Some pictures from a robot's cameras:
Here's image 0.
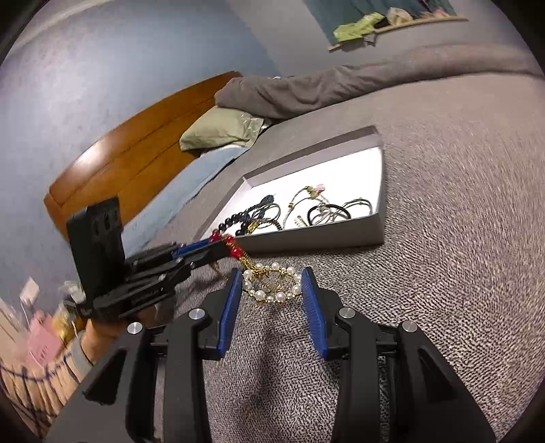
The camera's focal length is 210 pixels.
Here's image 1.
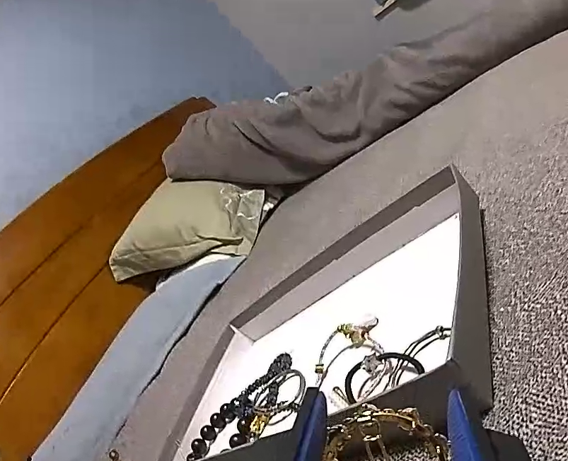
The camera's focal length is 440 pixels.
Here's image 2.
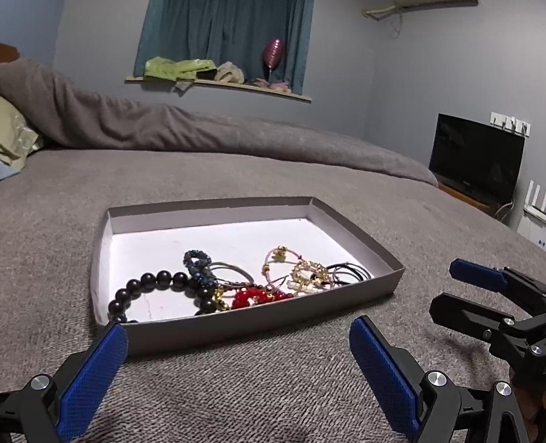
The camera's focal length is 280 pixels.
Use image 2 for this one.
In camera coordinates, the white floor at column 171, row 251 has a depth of 28.8 cm.
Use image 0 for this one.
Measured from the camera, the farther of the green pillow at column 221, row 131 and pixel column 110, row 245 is the green pillow at column 221, row 131.
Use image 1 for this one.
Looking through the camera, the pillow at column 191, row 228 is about 110.3 cm away.
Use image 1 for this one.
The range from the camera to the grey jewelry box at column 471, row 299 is 18.5 cm.
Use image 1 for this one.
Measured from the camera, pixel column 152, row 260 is 117.8 cm away.
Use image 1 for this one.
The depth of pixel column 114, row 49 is 179.3 cm.
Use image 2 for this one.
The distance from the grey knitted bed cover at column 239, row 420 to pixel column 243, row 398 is 1.7 cm.
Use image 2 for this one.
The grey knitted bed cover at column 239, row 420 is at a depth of 12.6 cm.
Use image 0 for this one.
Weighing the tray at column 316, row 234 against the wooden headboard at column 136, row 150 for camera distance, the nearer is the tray.
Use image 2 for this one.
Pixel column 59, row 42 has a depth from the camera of 138.7 cm.
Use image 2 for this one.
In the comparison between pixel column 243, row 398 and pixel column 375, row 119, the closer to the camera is pixel column 243, row 398.
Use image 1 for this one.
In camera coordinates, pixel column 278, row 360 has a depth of 35.9 cm.
